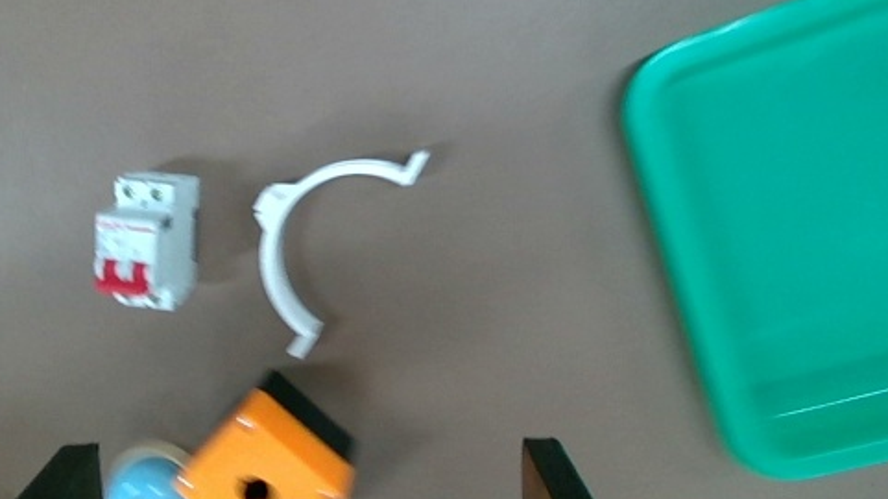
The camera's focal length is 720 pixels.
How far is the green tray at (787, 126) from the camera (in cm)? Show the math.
Real span ≈ 26.7 cm
Edges: (784, 4), (784, 477)
Span in the image = 477 - 4 = 473 px
Distance from the camera = focal length * real span / span in the image = 720 * 26.7 / 473 = 40.6 cm
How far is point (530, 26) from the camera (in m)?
0.407
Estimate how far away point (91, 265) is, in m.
0.481
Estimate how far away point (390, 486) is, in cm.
48.4
